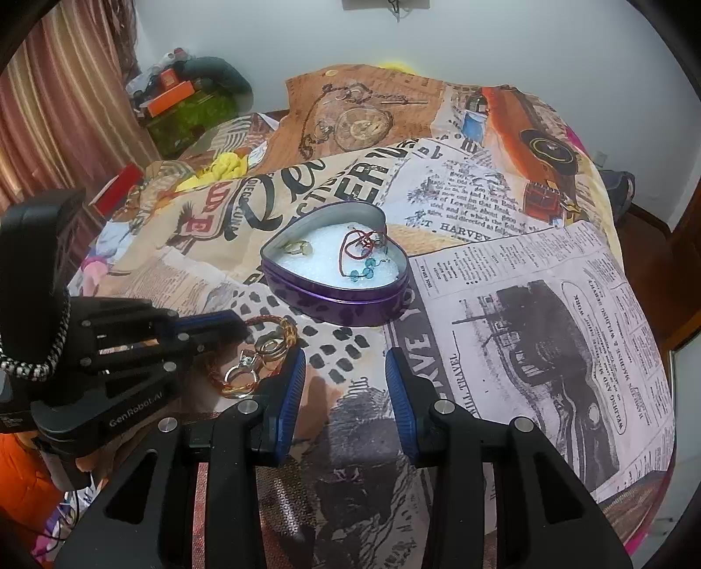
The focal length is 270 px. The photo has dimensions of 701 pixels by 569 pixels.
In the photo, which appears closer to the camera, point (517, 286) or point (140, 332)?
point (140, 332)

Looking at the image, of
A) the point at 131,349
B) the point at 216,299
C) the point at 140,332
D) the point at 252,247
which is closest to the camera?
the point at 131,349

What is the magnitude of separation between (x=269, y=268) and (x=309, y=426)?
10.7 cm

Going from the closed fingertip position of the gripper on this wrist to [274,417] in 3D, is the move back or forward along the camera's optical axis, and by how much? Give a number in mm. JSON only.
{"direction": "back", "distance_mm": 55}

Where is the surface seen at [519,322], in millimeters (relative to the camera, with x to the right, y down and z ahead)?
(126, 24, 160)

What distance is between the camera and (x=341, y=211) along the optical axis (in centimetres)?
22.2

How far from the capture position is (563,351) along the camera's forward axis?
13.4 cm

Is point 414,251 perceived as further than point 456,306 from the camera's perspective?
Yes

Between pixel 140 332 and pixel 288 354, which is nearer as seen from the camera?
pixel 288 354

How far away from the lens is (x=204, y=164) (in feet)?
2.790

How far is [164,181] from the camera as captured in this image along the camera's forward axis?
0.747 m

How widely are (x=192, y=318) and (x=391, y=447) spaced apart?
141 millimetres

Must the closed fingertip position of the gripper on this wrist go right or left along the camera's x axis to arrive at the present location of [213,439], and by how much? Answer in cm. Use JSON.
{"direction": "left", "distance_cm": 3.7}

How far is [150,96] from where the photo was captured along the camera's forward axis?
3.238 ft

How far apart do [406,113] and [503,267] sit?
43.5 centimetres

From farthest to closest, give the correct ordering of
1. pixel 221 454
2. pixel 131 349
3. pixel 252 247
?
pixel 252 247 → pixel 131 349 → pixel 221 454

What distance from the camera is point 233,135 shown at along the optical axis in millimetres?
894

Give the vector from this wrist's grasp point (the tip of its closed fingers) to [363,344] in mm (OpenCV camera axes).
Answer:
(13, -2, 37)

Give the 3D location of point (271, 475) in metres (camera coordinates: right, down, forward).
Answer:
(-0.033, 0.089, 0.105)

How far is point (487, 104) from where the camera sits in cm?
50.3

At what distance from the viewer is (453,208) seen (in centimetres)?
24.5

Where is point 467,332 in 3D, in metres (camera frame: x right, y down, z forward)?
(0.083, 0.029, 0.163)

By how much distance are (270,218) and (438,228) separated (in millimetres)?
173

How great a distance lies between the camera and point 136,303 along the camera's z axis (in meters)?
0.150

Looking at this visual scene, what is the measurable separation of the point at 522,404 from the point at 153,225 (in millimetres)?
485

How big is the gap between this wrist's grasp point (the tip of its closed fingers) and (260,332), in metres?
0.075

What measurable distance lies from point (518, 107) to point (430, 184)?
1.707ft
